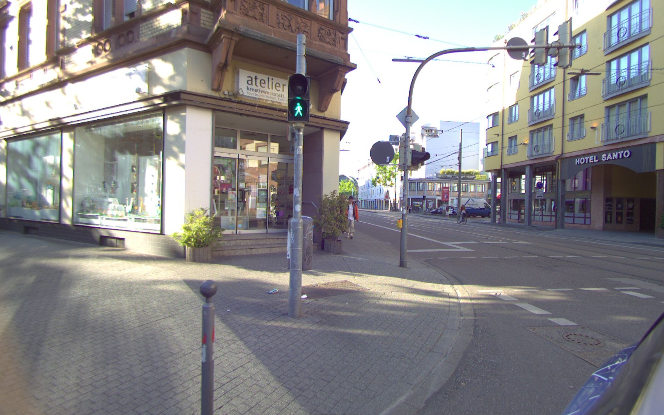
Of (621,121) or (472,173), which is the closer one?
(621,121)

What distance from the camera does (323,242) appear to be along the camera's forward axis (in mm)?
9279

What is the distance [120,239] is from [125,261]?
2.04 meters

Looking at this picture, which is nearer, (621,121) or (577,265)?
(577,265)

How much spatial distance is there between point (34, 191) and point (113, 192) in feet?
15.2

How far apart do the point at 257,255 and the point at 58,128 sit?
734cm

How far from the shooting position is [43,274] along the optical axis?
5992 millimetres

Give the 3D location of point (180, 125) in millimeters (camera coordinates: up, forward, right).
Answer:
(1623, 7437, -3188)

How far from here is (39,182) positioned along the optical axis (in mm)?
12119

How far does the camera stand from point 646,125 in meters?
18.7

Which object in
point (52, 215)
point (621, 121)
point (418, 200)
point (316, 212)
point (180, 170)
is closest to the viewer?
point (180, 170)

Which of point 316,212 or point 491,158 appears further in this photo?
point 491,158

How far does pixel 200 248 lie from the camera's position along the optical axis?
7.05m

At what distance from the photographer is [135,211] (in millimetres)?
8776

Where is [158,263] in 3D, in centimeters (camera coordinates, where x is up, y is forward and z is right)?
(-114, 687, -338)

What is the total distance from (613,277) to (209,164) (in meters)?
8.93

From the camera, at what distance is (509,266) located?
8.62 m

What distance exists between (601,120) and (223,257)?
2475 centimetres

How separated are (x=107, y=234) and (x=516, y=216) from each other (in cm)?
3537

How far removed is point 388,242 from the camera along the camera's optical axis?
13059mm

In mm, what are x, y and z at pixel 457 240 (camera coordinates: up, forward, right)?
(-1503, 14458, 5477)

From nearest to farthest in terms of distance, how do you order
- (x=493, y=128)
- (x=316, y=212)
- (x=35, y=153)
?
(x=316, y=212), (x=35, y=153), (x=493, y=128)

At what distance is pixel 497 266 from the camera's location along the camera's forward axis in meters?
8.61
